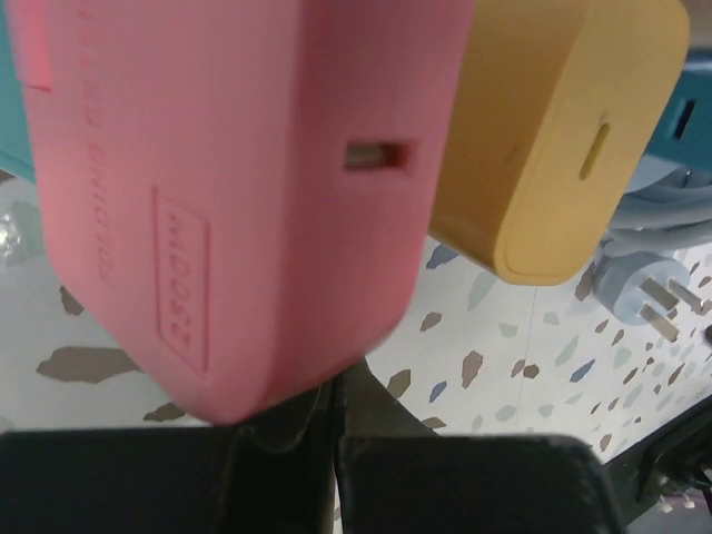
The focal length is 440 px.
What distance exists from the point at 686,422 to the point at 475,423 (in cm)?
27.1

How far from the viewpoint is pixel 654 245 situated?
15.4 cm

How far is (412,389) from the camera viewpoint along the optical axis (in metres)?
0.184

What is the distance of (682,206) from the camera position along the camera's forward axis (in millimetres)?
141

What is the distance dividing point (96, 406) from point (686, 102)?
160 mm

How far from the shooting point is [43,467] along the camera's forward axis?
0.031m

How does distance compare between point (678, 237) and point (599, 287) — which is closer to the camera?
point (678, 237)

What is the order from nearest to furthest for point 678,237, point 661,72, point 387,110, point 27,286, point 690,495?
1. point 387,110
2. point 661,72
3. point 27,286
4. point 678,237
5. point 690,495

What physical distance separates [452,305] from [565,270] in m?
0.102

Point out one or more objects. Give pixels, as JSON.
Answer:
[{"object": "pink plug", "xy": [223, 167]}]

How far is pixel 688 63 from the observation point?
0.262 feet

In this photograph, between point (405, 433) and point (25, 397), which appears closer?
point (405, 433)

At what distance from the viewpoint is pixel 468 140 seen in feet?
0.207

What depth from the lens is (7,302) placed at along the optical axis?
0.331 ft

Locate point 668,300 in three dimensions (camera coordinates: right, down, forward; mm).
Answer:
(128, 13, 180)

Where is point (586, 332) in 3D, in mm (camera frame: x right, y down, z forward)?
(120, 33, 232)

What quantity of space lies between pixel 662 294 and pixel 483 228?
166 mm

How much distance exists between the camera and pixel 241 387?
0.166 ft
